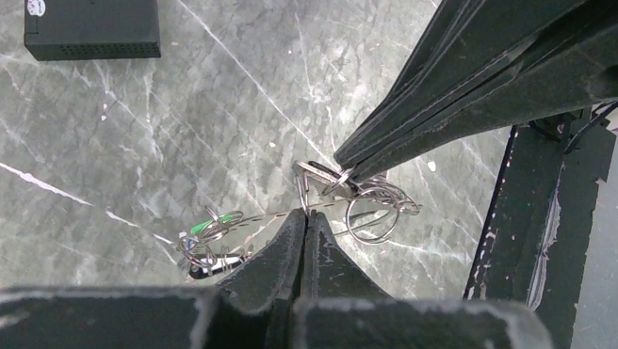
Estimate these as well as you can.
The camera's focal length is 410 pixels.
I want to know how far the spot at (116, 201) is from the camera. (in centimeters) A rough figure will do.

34cm

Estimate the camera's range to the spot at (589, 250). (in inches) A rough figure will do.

16in

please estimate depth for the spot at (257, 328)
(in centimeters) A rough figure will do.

4cm

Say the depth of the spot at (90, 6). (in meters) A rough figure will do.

0.35m

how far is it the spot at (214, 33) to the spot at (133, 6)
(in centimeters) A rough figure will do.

7cm

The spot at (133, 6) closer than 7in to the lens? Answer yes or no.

no

